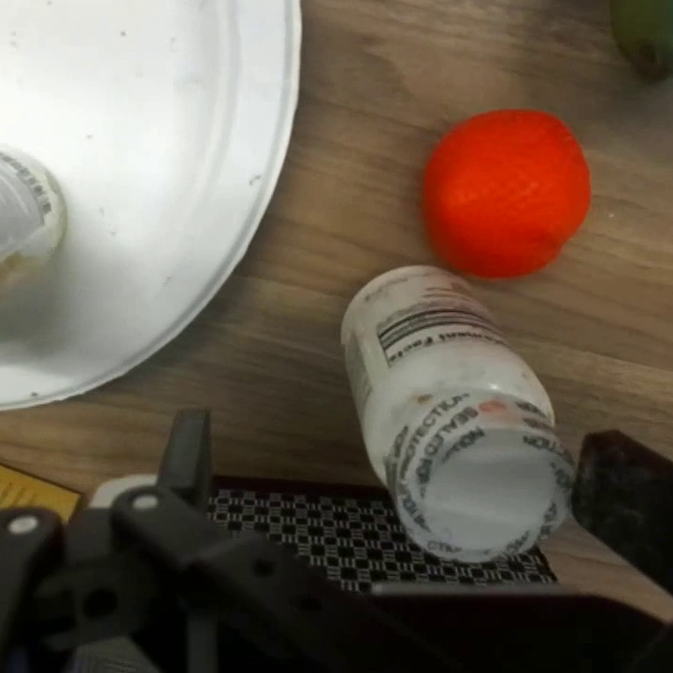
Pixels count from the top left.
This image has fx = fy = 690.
Let's figure out how wide the orange plushie at (505, 193) is.
4.3 cm.
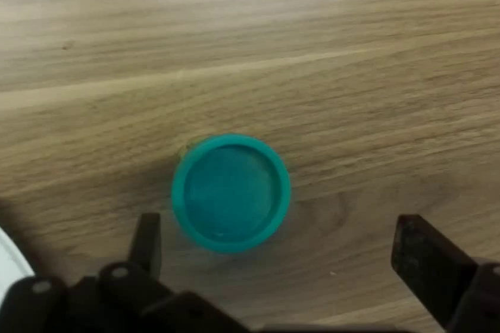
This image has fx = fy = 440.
Let's figure out how wide the teal lid at (231, 193) is.
5.1 cm.
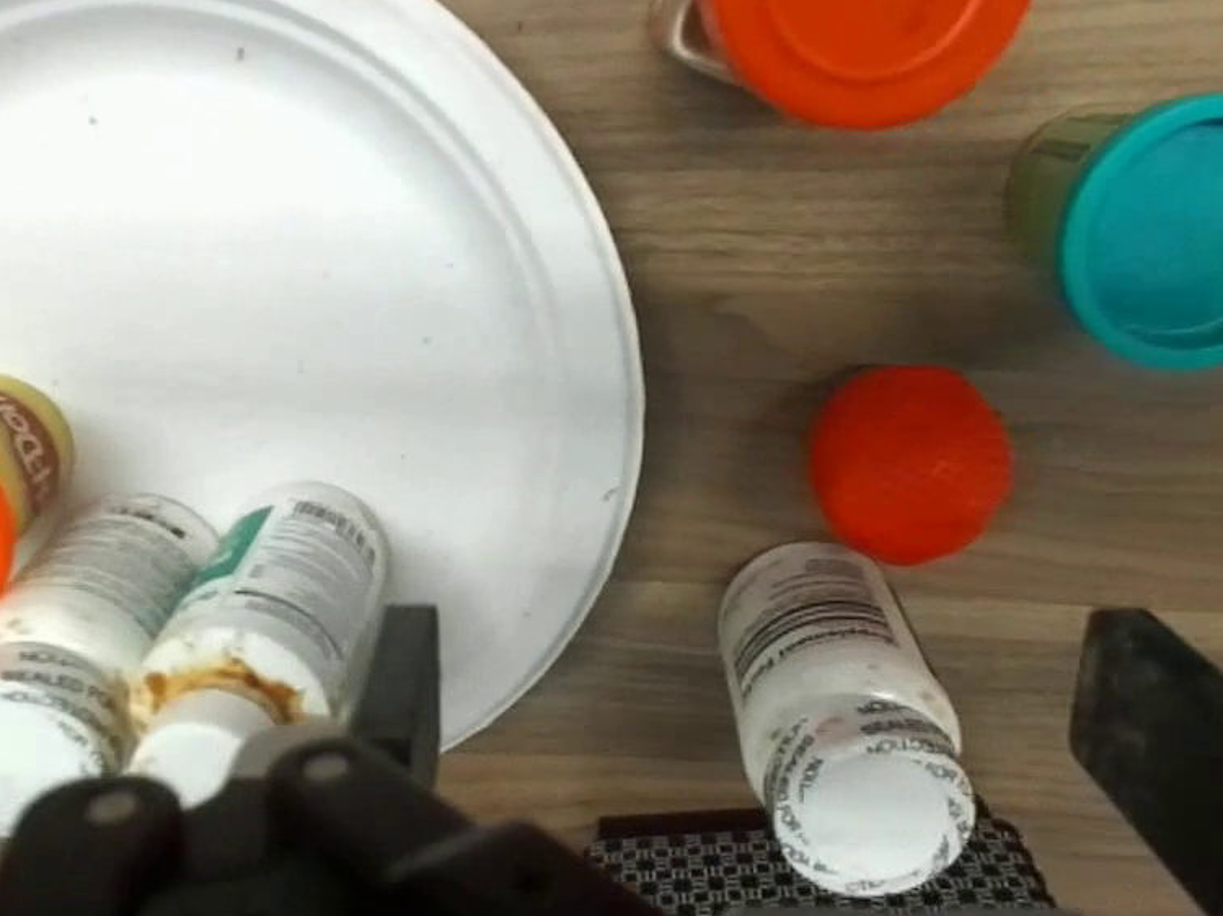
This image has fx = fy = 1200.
Let's figure out how wide the round orange plushie at (912, 465) is.
4.4 cm.
